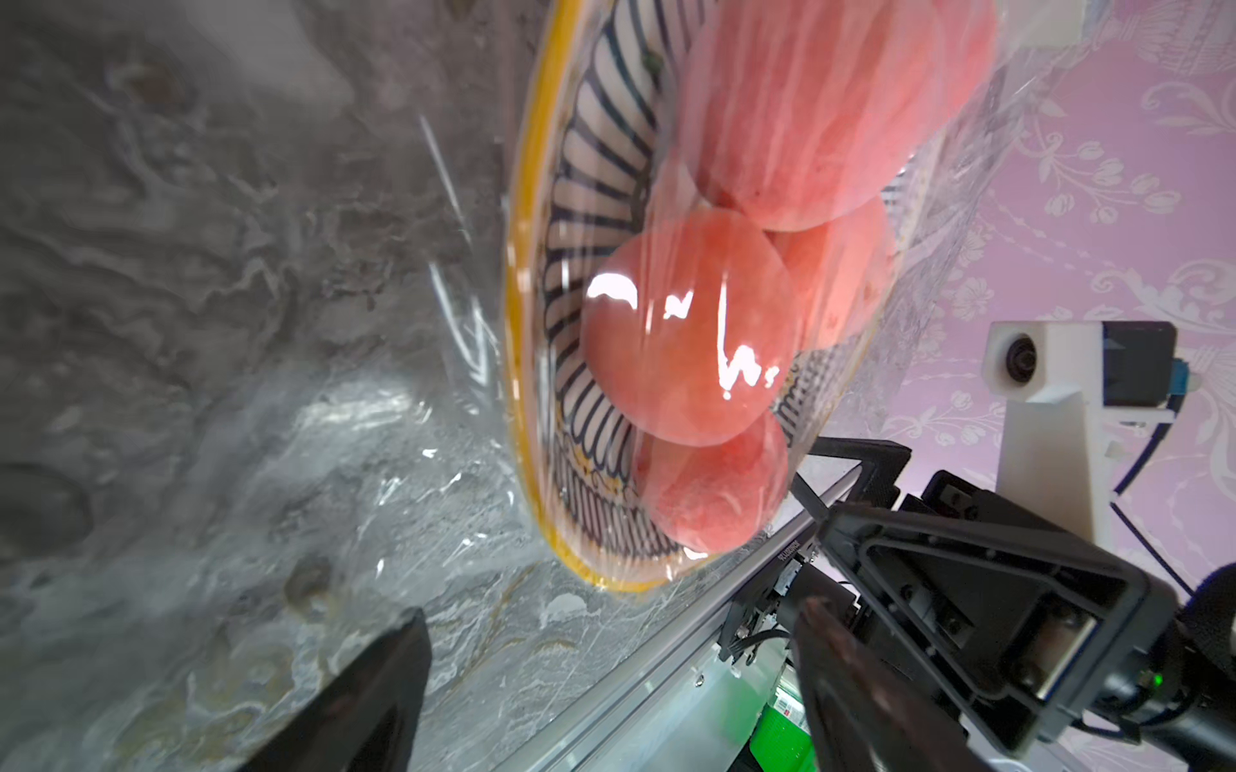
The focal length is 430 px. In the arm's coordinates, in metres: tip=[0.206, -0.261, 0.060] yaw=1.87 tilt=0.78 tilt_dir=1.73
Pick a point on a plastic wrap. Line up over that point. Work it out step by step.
Plastic wrap: pixel (736, 132)
Spot straight below the gripper: (495, 498)
Offset right in the image ≈ 0.045 m
Offset up in the image ≈ 0.086 m
Image right, in the arm's axes = (cos(yaw), sin(yaw)) = (cos(1.87), sin(1.87)) = (-0.295, 0.956)
Image up, in the arm's axes = (-sin(yaw), cos(yaw)) = (-0.956, -0.295)
Move = offset right · image right + offset up · image up = 0.045 · (-0.295, 0.956) + 0.086 · (-0.956, -0.295) = (-0.095, 0.018) m
Goal = tip + move = (0.206, -0.261) + (-0.095, 0.018) = (0.111, -0.243) m
Length of the move = √((-0.095)² + 0.018²) = 0.097 m
Already lined up (within 0.02 m)? 0.097 ≥ 0.02, so no
